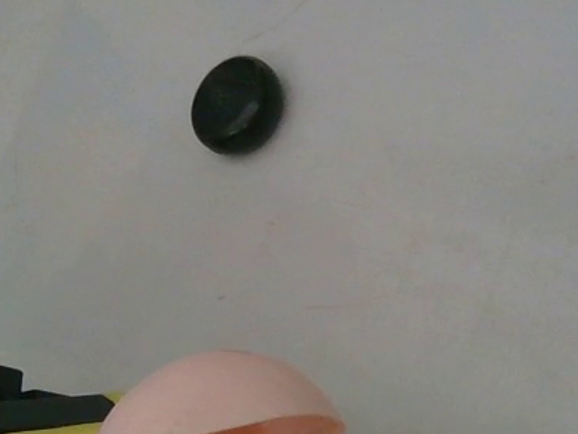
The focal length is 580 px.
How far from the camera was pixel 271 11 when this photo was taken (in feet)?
1.030

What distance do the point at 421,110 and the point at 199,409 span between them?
0.186 metres

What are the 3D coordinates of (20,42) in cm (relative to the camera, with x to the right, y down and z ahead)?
(-20.8, -13.4, 45.8)

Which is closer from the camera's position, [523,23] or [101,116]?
[523,23]

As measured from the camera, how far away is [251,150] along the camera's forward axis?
0.290 metres

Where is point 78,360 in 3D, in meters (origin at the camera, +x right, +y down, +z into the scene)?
(-0.115, 0.078, 0.311)

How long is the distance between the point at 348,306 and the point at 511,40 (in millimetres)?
123

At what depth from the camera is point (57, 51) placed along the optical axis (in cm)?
42.3

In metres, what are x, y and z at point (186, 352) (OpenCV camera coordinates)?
(-0.049, 0.065, 0.272)

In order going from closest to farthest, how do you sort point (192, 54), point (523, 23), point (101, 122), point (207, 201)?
point (523, 23), point (207, 201), point (192, 54), point (101, 122)

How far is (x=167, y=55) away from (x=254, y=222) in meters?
0.136

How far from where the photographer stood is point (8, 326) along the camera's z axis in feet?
1.166

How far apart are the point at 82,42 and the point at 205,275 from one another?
21.9 centimetres

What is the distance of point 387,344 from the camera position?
22.1cm

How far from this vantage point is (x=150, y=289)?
11.74 inches

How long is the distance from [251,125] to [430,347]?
0.131 meters

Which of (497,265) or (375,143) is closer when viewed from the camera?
(497,265)

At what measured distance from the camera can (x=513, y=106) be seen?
22.5cm

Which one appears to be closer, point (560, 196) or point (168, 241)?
point (560, 196)

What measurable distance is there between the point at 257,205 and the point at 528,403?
0.146 metres

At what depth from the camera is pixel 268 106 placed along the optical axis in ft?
0.910

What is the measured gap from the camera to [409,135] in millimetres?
245

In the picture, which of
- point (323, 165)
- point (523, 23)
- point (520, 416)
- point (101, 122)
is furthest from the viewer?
point (101, 122)
